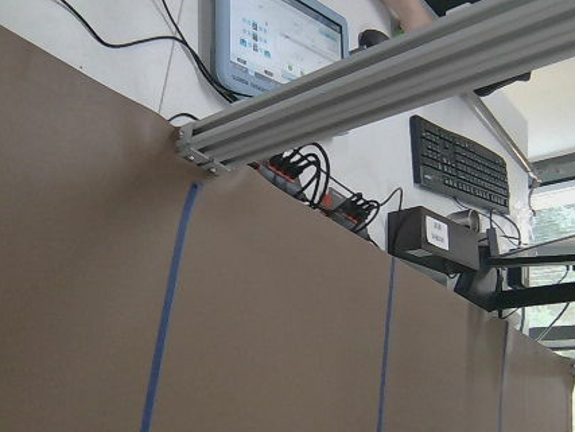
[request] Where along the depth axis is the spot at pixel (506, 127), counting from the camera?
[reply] 169 cm
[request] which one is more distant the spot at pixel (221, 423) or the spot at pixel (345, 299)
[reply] the spot at pixel (345, 299)
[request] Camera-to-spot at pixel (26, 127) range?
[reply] 53 cm
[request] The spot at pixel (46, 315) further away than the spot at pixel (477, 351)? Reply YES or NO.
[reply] NO
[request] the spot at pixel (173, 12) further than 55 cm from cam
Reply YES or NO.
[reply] YES
